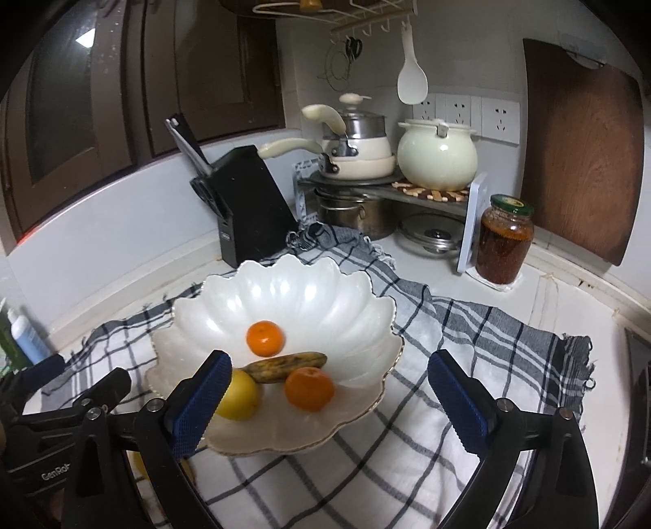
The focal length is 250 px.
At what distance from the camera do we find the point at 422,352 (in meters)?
0.290

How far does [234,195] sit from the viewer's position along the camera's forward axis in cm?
40.6

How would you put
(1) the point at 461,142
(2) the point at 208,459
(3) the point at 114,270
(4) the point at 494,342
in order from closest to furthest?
(2) the point at 208,459
(4) the point at 494,342
(1) the point at 461,142
(3) the point at 114,270

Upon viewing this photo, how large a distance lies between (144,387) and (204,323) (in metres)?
0.137

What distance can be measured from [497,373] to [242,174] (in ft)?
1.622

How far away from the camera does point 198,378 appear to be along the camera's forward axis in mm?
82

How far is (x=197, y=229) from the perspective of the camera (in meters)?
0.493

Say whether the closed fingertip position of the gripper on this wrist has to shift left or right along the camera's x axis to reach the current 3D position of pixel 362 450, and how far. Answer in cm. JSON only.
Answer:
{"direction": "right", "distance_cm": 3.1}

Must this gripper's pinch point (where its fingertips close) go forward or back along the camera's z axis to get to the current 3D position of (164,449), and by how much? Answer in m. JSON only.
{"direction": "back", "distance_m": 0.083}

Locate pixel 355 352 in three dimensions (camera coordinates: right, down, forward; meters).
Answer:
(0.031, 0.085, 0.285)

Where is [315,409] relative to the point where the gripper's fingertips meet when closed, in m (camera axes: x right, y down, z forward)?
(-0.015, 0.087, 0.088)

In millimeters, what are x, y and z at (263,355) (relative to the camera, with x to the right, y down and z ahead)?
(-78, 89, 282)

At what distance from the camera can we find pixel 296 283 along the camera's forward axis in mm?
365

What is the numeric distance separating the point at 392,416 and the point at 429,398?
48 mm

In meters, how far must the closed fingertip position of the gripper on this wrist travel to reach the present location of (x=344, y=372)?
0.155

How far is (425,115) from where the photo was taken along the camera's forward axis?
0.455 metres

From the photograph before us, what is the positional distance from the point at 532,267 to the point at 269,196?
575mm

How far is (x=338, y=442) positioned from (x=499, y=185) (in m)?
0.546

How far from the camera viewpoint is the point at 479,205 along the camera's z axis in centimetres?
33.6

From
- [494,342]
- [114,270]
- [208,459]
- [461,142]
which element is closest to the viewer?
[208,459]

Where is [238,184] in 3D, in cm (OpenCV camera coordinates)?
(-16.1, -16.9, 40.1)

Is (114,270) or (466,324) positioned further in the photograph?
(114,270)

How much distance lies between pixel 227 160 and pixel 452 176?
0.398 metres

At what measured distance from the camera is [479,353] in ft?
0.887

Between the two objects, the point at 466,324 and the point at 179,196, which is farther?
the point at 179,196

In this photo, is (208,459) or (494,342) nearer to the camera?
(208,459)

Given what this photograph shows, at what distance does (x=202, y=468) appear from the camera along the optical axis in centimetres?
17.9
